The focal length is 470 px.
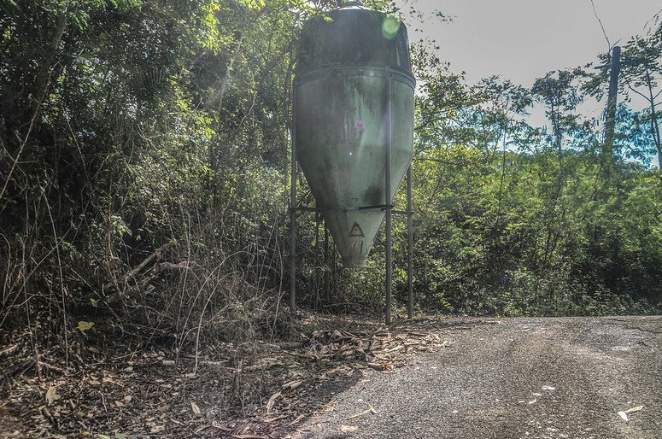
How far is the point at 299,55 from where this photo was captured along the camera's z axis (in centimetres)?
692

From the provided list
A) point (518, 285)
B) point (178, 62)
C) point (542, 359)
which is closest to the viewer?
point (542, 359)

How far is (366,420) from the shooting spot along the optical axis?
355cm

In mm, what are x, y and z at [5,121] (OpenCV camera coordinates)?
(-3094, -930, 4457)

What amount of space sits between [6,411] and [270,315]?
112 inches

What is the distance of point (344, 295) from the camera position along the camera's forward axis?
865 centimetres

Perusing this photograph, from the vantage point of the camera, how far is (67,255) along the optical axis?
4.71 metres

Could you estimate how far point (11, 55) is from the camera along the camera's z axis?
14.5ft

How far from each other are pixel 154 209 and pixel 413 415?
12.1 ft

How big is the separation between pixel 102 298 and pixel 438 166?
929 cm

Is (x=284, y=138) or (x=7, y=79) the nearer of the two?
(x=7, y=79)

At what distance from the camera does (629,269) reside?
41.8ft

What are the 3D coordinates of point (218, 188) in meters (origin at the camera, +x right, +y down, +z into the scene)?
(-1.55, -0.43, 6.43)

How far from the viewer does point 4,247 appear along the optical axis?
14.0 ft

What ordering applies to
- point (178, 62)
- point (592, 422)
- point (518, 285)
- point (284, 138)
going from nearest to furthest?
1. point (592, 422)
2. point (178, 62)
3. point (284, 138)
4. point (518, 285)

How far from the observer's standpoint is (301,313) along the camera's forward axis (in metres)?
7.45

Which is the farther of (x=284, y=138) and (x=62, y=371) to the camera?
(x=284, y=138)

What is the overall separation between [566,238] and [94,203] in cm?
1186

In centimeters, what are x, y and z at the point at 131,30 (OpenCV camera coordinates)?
(-220, -209, 517)

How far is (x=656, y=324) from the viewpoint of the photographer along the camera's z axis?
6.21 metres

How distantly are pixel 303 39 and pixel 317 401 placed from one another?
16.9 ft

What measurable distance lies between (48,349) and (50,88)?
101 inches

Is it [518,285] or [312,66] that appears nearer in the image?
[312,66]
